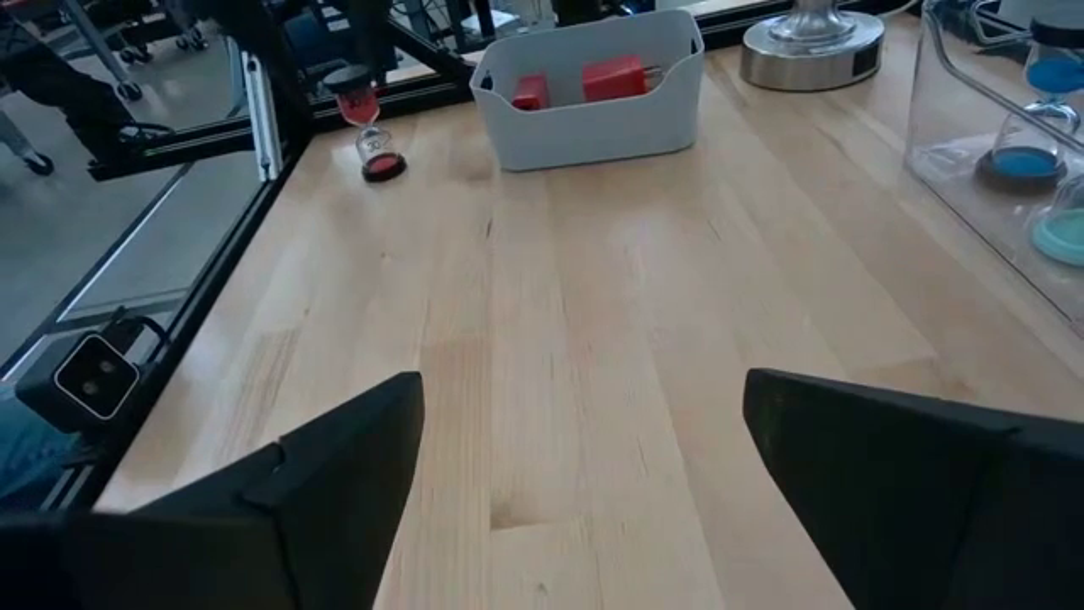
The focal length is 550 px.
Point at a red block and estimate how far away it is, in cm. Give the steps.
Position in the image: (615, 78)
Opposite edges: (584, 83), (644, 73)
Apparent size = sqrt((644 - 584)^2 + (83 - 73)^2) = 61 px
Physical size ≈ 5.3 cm
Depth = focal length * physical size / apparent size = 550 * 5.3 / 61 = 47.8 cm
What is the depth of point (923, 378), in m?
0.270
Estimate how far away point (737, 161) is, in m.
0.449
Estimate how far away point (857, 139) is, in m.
0.441
